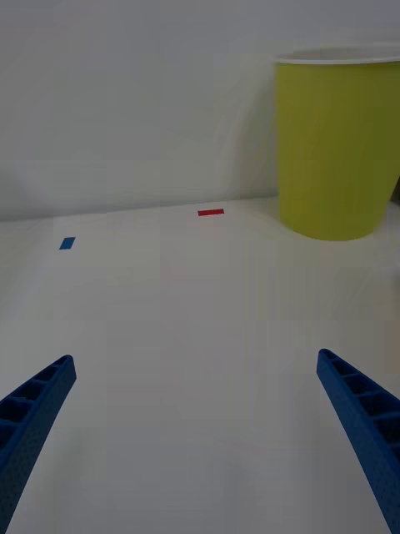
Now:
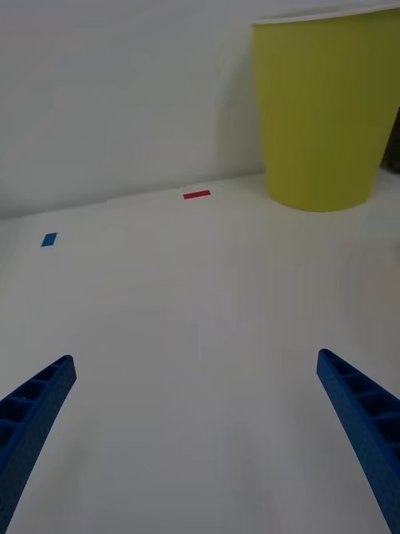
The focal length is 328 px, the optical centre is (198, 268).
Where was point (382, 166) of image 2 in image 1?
[391, 200]
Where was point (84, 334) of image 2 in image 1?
[90, 337]
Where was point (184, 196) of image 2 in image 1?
[198, 213]
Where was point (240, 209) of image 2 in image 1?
[250, 230]
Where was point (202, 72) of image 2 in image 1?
[226, 98]
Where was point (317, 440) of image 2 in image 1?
[297, 462]
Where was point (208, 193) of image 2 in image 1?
[222, 211]
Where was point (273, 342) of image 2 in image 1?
[267, 363]
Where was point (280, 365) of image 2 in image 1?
[271, 385]
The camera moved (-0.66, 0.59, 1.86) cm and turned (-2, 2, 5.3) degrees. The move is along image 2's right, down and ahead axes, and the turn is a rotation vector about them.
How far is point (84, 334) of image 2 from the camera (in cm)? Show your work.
In image 1: (90, 337)
Lens distortion: small
With the camera's turn undone = (90, 337) rotated by (2, -2, -5.3) degrees = (84, 336)
Shift in y = 336 − 334 = 2 px, too small to triangulate
Depth ≈ 33.4 cm
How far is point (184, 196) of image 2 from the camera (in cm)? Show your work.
In image 1: (198, 213)
Lens distortion: small
With the camera's turn undone = (198, 213) rotated by (2, -2, -5.3) degrees = (181, 202)
Shift in y = 202 − 196 = 6 px, too small to triangulate
Depth ≈ 56.8 cm
